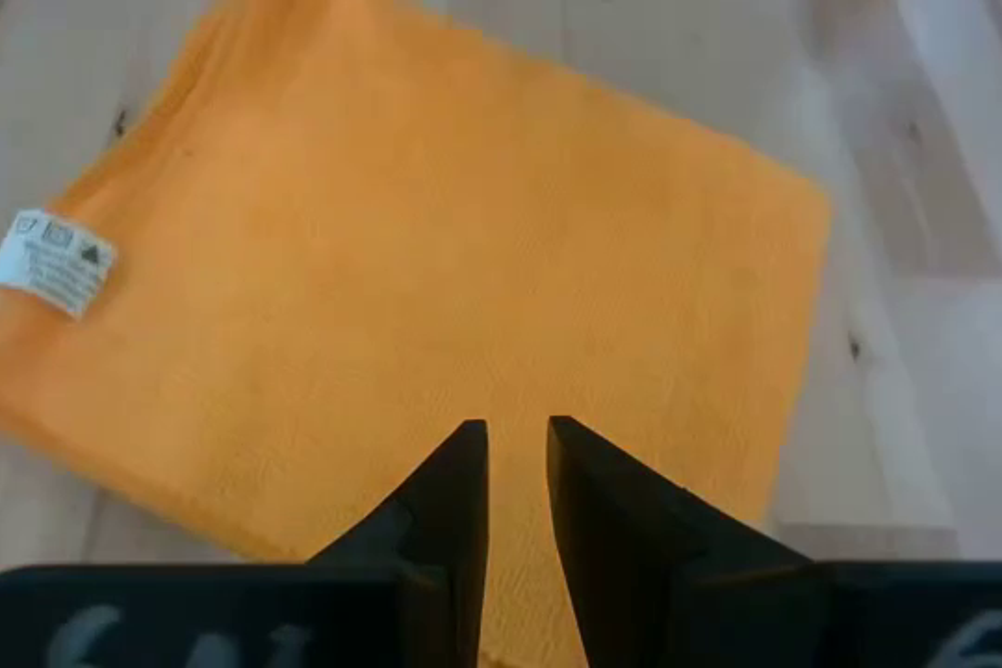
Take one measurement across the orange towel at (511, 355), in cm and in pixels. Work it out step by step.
Physical span ≈ 20.0 cm
Opposite edges: (87, 171), (774, 470)
Span in the image = √((774 − 87)² + (470 − 171)²) = 749 px
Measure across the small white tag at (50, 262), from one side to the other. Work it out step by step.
Physical span ≈ 1.9 cm
Opposite edges: (37, 296), (67, 222)
Span in the image = √((67 − 37)² + (296 − 222)²) = 80 px
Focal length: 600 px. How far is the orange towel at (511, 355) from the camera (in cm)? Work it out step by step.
Distance = focal length × physical span / span in the image = 600 × 20.0 / 749 = 16.0 cm
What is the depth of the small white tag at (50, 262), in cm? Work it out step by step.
Distance = focal length × physical span / span in the image = 600 × 1.9 / 80 = 14.2 cm
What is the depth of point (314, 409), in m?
0.149
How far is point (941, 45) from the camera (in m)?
0.228
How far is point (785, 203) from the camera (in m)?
0.188
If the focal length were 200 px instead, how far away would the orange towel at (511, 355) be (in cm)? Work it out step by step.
Distance = focal length × physical span / span in the image = 200 × 20.0 / 749 = 5.3 cm
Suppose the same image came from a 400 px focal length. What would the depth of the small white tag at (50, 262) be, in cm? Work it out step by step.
Distance = focal length × physical span / span in the image = 400 × 1.9 / 80 = 9.5 cm
